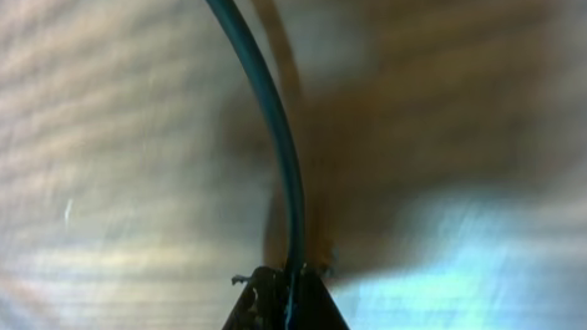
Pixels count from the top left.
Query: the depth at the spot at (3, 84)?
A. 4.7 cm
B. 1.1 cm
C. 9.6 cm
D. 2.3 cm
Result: C
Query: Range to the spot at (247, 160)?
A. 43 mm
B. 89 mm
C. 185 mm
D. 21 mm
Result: B
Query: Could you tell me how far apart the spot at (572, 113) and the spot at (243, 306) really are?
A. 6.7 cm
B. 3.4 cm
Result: A
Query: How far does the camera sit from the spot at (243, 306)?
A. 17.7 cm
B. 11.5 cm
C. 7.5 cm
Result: C
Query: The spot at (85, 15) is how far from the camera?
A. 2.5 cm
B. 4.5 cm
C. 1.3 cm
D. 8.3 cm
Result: D
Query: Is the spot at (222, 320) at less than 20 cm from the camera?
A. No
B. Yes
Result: B
